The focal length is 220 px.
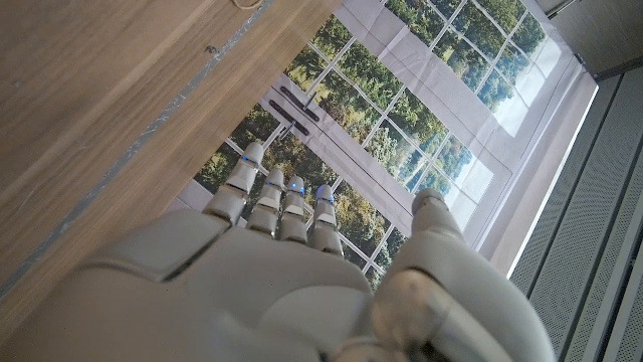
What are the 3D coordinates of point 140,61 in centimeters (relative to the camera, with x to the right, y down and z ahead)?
(-17.1, -10.8, 20.6)

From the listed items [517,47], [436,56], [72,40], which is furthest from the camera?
[517,47]

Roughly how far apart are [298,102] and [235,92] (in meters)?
0.20

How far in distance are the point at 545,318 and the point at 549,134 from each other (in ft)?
2.86

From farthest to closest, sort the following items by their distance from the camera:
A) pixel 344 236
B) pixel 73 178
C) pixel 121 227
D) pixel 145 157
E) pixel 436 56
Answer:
pixel 436 56, pixel 344 236, pixel 121 227, pixel 145 157, pixel 73 178

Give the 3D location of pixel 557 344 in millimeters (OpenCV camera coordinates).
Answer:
(1050, 651, 1012)

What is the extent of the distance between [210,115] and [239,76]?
81mm

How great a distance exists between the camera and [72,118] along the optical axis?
18.5 cm

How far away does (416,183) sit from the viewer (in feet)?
2.19

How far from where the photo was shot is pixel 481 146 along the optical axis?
72.8 centimetres

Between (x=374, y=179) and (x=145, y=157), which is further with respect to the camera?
(x=374, y=179)

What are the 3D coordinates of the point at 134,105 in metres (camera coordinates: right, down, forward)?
(-0.199, -0.081, 0.232)

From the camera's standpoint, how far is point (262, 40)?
38.2 centimetres

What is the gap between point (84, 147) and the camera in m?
0.21

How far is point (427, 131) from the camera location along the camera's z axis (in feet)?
2.25

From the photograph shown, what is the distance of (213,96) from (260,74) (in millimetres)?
152

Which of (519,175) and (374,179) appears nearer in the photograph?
(374,179)

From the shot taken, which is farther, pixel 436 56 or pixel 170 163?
pixel 436 56

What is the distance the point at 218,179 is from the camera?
54.1cm

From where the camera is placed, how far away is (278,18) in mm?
384

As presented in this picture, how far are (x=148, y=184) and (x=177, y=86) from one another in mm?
178

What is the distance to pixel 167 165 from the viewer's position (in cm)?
37.8

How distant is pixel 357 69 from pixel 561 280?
56.58 inches
